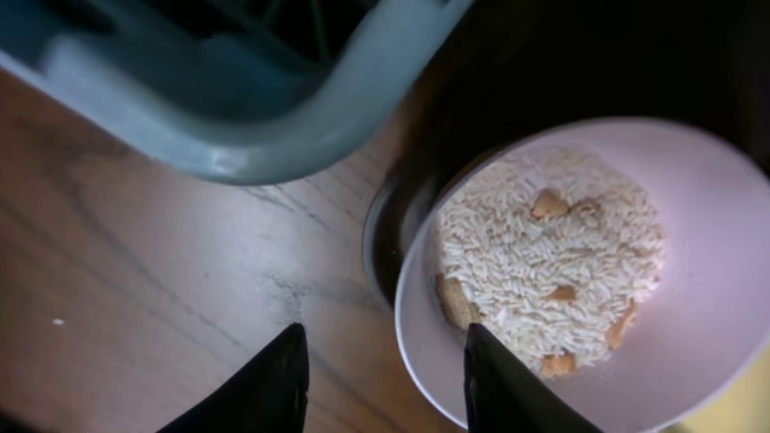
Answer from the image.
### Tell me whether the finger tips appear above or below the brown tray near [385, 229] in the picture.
below

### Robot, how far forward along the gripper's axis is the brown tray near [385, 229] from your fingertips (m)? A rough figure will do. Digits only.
0.07

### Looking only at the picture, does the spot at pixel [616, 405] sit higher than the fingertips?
no

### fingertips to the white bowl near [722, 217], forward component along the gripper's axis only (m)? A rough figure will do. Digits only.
0.05

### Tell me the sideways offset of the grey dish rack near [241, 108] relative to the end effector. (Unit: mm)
22 left

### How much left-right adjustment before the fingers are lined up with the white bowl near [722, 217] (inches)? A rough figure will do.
5 right

